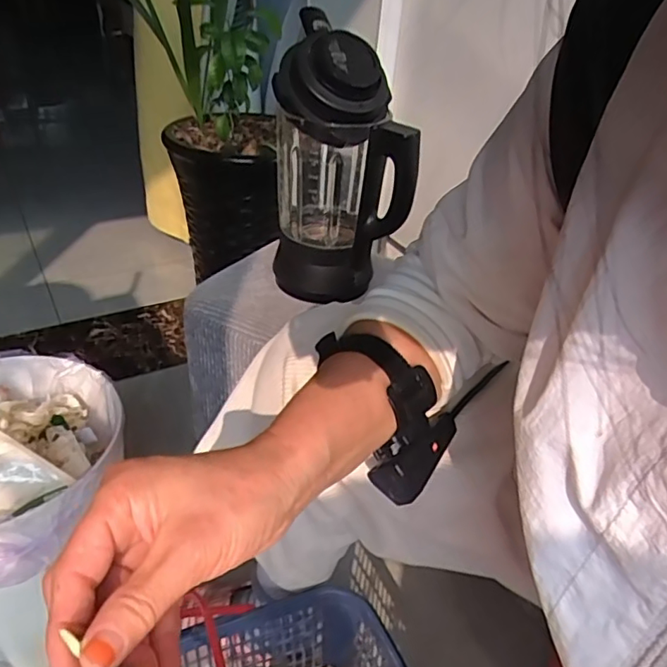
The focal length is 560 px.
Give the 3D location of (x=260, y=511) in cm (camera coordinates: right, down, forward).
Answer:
(-3.4, 8.2, 26.0)

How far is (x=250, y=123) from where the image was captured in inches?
42.25

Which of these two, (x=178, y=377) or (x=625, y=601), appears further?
(x=178, y=377)

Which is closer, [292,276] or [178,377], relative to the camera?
[292,276]

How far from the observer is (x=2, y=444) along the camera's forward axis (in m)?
0.49

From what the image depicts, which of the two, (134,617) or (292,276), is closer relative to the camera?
(134,617)

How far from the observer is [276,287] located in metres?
0.81

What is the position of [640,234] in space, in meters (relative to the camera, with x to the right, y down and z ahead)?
(0.107, -0.034, 0.195)

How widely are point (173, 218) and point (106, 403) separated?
86.8 centimetres

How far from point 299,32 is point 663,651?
50.84 inches

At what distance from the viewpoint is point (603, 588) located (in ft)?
0.77

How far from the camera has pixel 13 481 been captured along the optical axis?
506mm

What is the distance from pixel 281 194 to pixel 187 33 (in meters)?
0.35

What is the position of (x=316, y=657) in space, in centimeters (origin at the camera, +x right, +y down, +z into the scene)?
(-1.8, 35.7, 62.1)

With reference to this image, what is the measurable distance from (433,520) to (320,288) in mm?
410

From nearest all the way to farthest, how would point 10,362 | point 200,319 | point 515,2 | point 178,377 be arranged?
point 10,362 < point 200,319 < point 515,2 < point 178,377

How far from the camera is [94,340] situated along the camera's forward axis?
1.11 metres

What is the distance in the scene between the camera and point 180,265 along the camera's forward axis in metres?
1.39

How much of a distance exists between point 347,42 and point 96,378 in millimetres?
470

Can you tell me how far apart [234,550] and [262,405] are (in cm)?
21.4

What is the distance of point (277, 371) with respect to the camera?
43.7 centimetres

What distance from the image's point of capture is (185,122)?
3.348ft

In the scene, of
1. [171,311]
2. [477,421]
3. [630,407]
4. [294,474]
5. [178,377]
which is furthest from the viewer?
[171,311]
